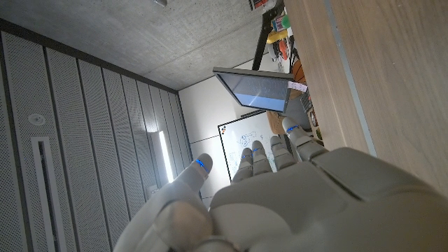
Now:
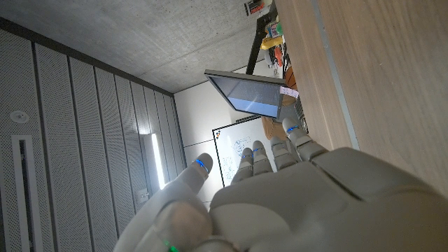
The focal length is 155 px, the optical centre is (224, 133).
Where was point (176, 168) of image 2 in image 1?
[183, 164]
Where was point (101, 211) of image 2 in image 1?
[115, 206]
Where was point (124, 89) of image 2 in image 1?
[131, 89]
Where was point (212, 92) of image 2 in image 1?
[216, 87]
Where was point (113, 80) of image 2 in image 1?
[120, 81]
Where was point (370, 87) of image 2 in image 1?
[383, 84]
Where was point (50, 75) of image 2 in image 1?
[61, 78]
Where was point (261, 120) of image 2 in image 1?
[266, 114]
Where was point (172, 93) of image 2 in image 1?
[177, 90]
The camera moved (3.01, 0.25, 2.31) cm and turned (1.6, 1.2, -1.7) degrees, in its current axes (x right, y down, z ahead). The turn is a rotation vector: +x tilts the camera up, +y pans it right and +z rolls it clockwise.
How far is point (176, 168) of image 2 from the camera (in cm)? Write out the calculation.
Match in image 1: (183, 164)
Lens distortion: small
With the camera's turn undone = (183, 164) rotated by (-1.6, -1.2, 1.7) degrees = (178, 167)
Shift in x = 178 - 176 = 2 px, too small to triangulate
Depth by eye: about 229.2 cm
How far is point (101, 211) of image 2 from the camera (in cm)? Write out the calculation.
Match in image 1: (115, 206)
Lens distortion: small, but non-square pixels can throw off triangulation
Depth by eye: about 127.1 cm
